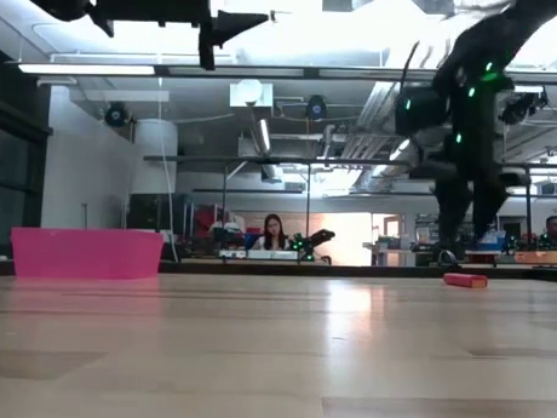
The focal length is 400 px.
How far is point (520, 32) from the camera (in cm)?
49.7
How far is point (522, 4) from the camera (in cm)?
49.5
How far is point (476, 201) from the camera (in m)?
0.556
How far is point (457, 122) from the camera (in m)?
0.528
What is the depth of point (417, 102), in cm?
55.2
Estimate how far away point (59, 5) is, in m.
0.464
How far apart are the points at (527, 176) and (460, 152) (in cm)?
10.7
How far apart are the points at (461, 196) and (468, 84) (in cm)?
15.0
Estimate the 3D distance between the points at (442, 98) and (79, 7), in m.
0.480
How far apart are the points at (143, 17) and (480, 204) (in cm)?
50.9
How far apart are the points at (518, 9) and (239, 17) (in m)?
0.361
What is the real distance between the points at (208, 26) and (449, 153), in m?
0.370
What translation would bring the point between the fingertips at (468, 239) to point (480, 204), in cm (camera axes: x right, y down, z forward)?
2.1, -4.8, 1.0
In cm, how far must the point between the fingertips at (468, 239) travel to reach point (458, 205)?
5.9
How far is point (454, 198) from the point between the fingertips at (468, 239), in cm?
6.4
